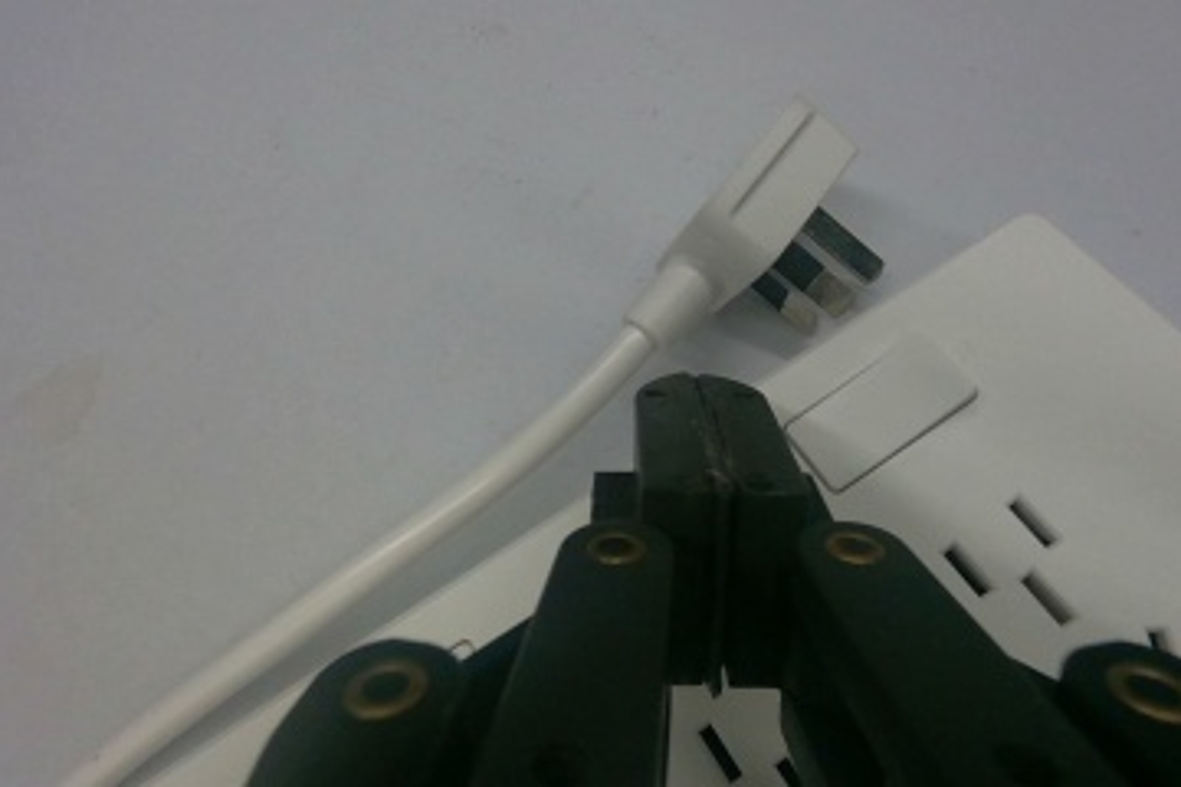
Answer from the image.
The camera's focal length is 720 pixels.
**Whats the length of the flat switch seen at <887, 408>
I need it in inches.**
It measures roughly 1.1 inches.

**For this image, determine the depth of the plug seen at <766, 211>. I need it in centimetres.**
Depth: 12.4 centimetres.

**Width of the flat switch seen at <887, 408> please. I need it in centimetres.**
Maybe 1.3 centimetres.

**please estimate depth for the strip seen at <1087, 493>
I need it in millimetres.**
Depth: 106 millimetres.

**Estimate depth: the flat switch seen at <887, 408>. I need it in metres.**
0.114 metres, roughly.

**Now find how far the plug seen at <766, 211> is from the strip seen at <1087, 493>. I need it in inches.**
Around 2.6 inches, point to point.

